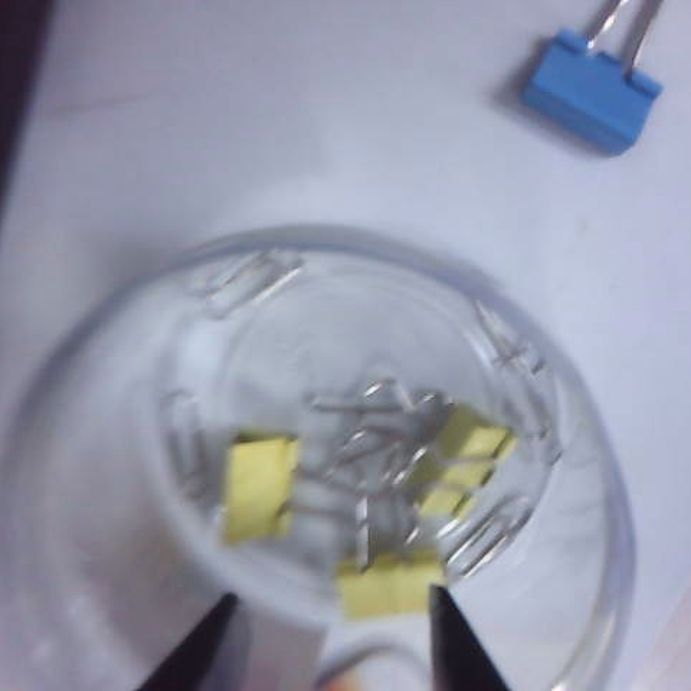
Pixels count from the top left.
Before I do anything, I need to know how wide the blue clip is. -> 0.024 m
the depth at the blue clip? -> 0.132 m
